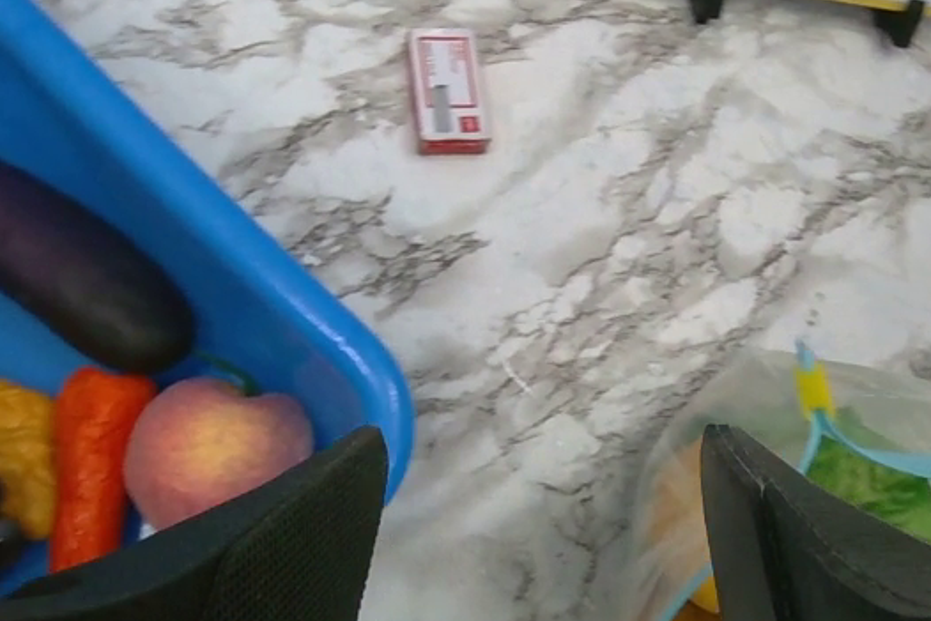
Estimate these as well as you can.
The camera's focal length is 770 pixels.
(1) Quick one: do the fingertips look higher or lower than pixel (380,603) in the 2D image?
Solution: higher
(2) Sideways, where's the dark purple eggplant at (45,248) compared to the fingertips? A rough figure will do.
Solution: left 210 mm
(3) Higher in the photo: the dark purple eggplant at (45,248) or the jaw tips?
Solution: the dark purple eggplant at (45,248)
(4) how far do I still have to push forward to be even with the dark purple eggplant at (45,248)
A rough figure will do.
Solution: 150 mm
